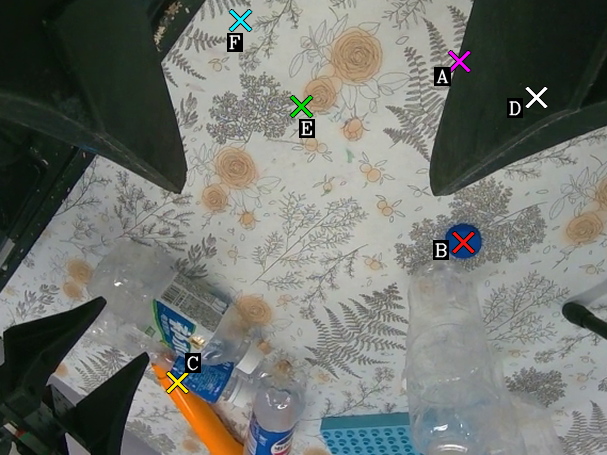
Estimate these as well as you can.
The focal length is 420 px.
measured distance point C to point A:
47.0 cm
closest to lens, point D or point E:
Point D
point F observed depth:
33.1 cm
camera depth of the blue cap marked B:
36.6 cm
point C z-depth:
48.5 cm
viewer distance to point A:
12.6 cm
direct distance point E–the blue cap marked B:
18.3 cm
